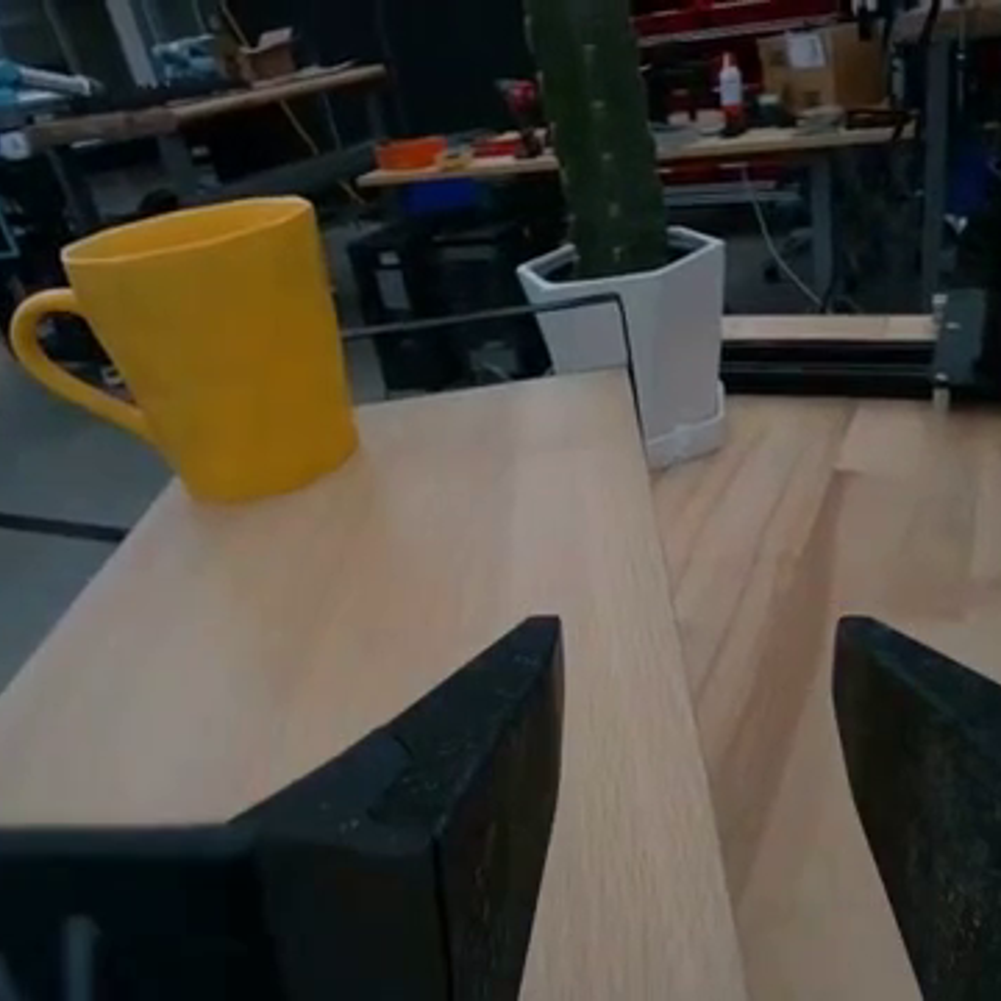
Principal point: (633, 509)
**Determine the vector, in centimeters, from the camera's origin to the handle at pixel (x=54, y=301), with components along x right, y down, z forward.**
(-20.7, -7.5, 32.0)

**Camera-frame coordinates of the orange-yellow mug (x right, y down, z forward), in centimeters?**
(-14.5, -7.3, 29.8)

